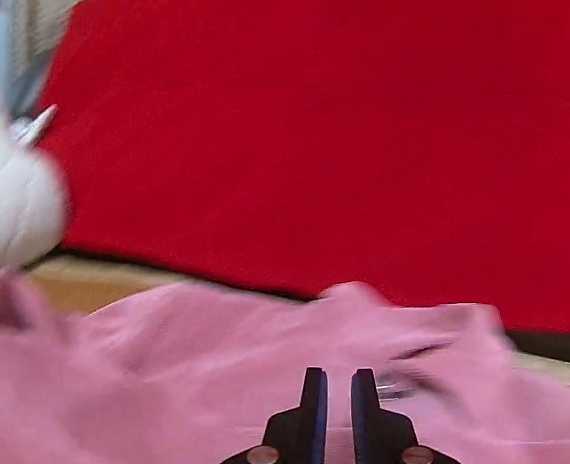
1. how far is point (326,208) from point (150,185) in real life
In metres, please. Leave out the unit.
0.246
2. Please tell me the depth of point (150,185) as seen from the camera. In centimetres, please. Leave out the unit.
51.7
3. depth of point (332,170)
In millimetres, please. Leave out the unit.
452
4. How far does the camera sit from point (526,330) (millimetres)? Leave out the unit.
330
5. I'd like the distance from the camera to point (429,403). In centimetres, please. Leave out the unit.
20.3
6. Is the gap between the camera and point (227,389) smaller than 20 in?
yep
